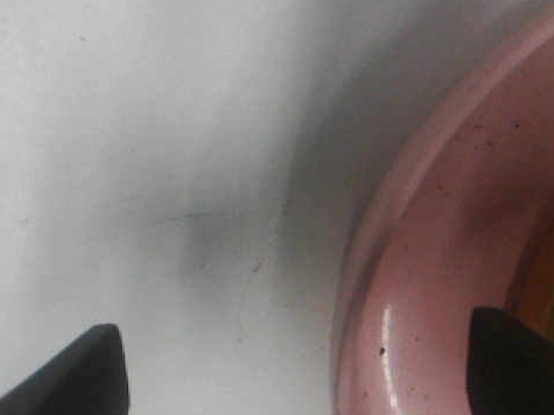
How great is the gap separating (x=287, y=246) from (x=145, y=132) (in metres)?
0.04

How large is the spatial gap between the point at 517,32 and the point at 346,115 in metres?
0.04

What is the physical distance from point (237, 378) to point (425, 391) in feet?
0.17

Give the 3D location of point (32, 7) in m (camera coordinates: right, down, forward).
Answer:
(-0.048, -0.040, 0.117)

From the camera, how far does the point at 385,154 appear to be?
14.3 cm

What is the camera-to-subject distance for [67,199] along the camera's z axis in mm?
133

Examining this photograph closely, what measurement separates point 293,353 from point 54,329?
2.42 inches

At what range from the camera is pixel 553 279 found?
0.15 meters

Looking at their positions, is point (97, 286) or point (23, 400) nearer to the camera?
point (23, 400)

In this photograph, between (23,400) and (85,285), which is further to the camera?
(85,285)

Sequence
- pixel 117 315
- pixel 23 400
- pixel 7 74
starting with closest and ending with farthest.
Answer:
pixel 23 400, pixel 7 74, pixel 117 315

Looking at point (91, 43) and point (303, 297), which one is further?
point (303, 297)

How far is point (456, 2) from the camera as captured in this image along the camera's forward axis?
0.13 meters

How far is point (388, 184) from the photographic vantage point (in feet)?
0.47

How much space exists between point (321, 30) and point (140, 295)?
3.00 inches

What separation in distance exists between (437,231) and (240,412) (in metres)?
0.07

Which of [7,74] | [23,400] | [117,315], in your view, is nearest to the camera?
[23,400]

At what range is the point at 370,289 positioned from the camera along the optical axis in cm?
15.0

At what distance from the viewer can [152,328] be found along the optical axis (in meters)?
0.15

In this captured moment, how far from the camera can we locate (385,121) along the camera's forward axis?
0.14 m

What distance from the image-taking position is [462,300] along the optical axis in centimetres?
15.5

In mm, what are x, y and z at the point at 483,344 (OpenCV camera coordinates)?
(40, 26, 113)

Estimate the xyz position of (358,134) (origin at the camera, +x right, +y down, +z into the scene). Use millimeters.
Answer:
(20, -18, 140)
